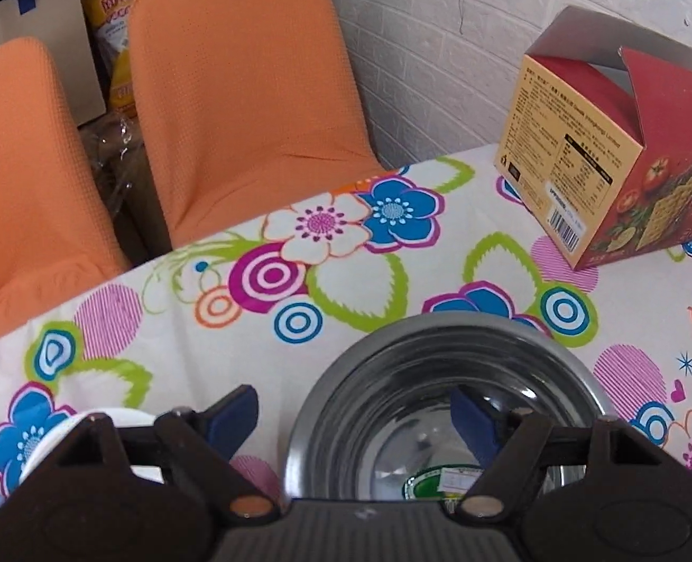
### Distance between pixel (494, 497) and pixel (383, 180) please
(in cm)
26.5

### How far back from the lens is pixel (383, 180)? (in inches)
11.7

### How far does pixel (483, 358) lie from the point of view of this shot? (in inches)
6.3

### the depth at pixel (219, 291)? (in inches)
9.2

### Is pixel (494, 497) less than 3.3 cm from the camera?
No.

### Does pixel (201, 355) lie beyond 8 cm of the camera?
Yes.

